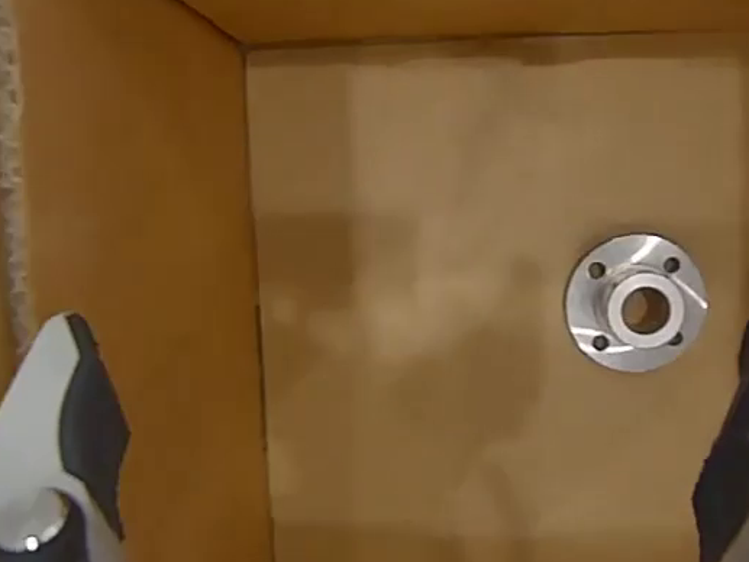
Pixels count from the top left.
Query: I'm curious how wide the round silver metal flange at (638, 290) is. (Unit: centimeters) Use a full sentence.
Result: A grasp on the round silver metal flange at (638, 290) requires a jaw opening of about 5.6 cm.
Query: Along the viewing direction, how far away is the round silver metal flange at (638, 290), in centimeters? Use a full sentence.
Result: From the viewpoint of this photo, the round silver metal flange at (638, 290) is 28.1 cm away.
